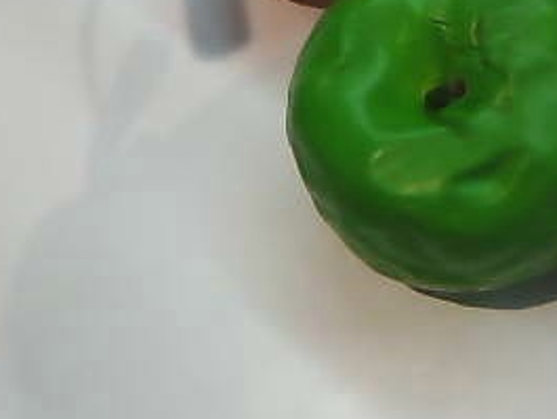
I'd like the distance from the camera to the apple at pixel (463, 114). I need it in m.
0.206 meters

I'd like the distance from the camera to the surface at (280, 217). I need it in m.
0.286 meters

Q: distance between the surface at (469, 302) and the apple at pixel (463, 114)? I need it in m.
0.075 meters

Are the camera and the surface at (421, 104) separated by more than 0.3 meters? (Y/N)
N

how far away is the surface at (255, 255) from the surface at (238, 13)
I need it in m.
0.080 meters

depth from camera for the surface at (255, 255)
I need it in m.
0.286 meters

Work out which of the surface at (238, 13) and the surface at (469, 302) is closer to the camera.
the surface at (469, 302)

How far is the surface at (343, 413) from me, looking through this camera? I need it in m.
0.267 meters

